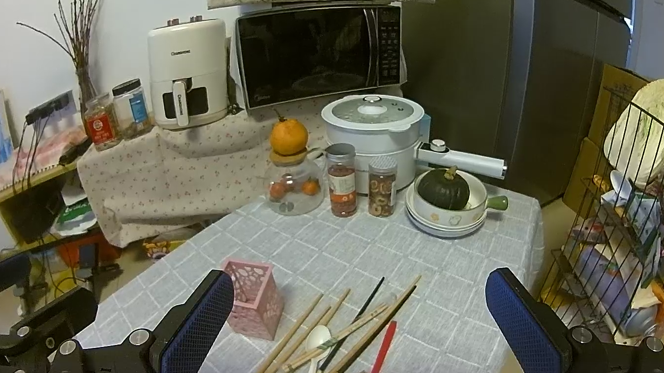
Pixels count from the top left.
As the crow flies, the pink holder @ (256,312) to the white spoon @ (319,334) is 103 millimetres.
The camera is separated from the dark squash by 548 millimetres.
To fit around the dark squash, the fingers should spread 100 millimetres.
